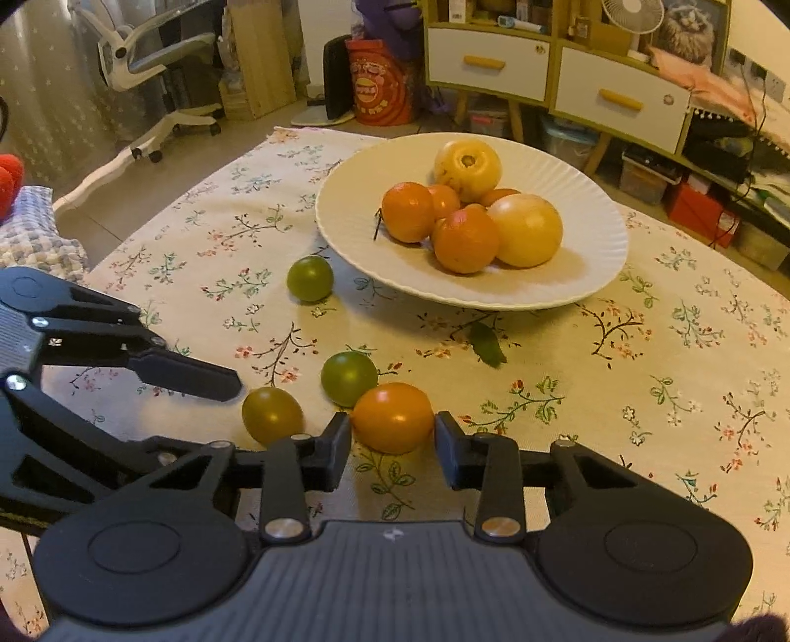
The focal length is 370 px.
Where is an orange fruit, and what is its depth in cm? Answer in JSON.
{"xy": [393, 418], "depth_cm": 15.2}
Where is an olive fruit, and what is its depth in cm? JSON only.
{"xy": [272, 415], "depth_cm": 15.6}
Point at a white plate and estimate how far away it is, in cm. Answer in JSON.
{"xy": [592, 208], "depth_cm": 22.6}
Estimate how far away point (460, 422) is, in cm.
17.5
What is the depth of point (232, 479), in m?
0.084
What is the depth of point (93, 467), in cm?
7.7
